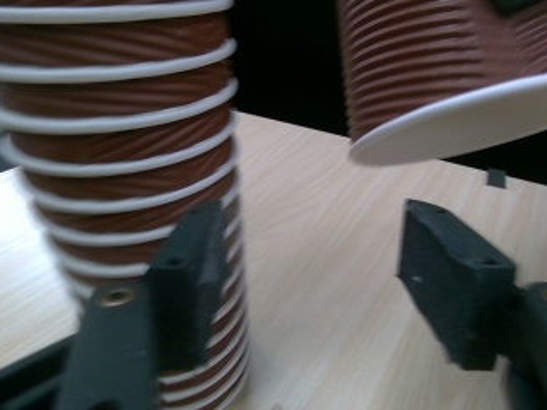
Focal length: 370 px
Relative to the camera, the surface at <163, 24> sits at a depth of 4in.
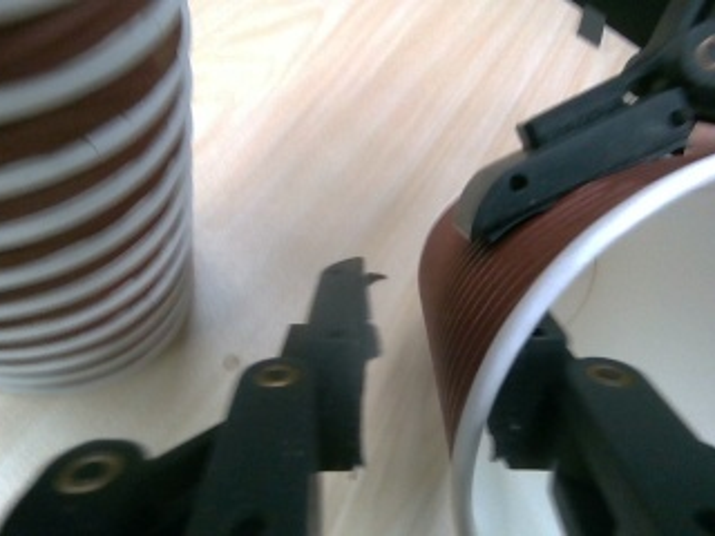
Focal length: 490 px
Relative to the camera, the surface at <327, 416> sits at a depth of 3in.
